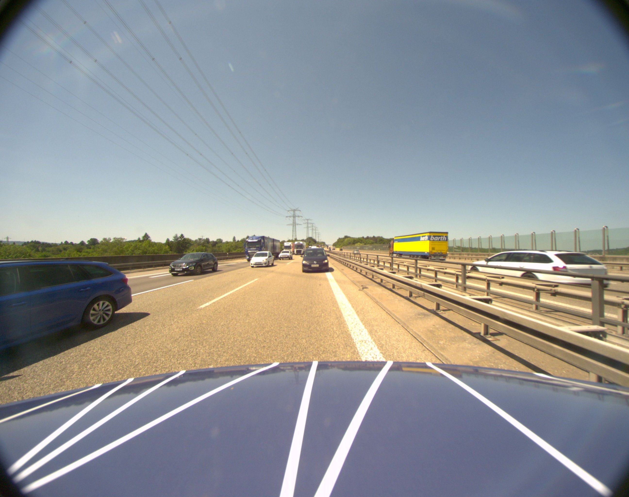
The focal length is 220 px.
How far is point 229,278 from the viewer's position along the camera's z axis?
1364 cm

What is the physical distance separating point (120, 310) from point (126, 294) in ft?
1.37

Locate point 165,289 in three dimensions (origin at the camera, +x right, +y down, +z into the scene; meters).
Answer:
(-6.98, 1.80, 10.25)

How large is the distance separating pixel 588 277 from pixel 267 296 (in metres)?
9.59

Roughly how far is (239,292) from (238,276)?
6.44 meters

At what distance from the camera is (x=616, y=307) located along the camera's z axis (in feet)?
12.2

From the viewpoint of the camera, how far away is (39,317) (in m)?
3.55

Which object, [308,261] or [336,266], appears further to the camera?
[336,266]

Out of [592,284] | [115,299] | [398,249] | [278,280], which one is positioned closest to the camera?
[115,299]

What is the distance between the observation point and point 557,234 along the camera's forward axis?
72.8 feet

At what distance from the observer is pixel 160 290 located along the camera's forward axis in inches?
390

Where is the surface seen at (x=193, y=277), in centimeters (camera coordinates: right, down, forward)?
(-812, 174, 1468)

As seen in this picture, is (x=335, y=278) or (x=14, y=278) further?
(x=335, y=278)

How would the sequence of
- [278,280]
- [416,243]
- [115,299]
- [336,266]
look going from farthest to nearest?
1. [416,243]
2. [336,266]
3. [278,280]
4. [115,299]

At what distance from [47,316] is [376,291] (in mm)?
7891

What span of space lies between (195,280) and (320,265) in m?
7.48

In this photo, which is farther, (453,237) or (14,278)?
(453,237)

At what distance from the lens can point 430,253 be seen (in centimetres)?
2951

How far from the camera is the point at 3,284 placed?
3.35 metres

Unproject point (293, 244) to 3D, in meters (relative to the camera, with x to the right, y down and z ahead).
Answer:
(-7.29, -2.21, 71.68)

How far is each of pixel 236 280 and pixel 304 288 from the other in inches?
192

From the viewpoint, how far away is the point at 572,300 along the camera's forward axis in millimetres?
4188

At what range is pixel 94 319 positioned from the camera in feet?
14.7
